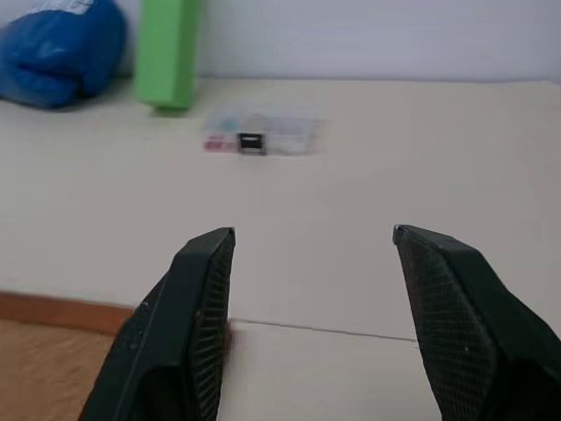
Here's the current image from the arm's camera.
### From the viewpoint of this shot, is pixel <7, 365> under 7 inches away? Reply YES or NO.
NO

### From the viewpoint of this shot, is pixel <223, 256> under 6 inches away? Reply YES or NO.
YES

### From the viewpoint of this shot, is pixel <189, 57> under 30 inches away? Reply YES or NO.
YES

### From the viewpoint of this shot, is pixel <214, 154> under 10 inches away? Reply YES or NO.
NO

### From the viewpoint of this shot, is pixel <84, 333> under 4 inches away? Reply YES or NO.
NO

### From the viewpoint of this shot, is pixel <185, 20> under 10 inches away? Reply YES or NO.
NO

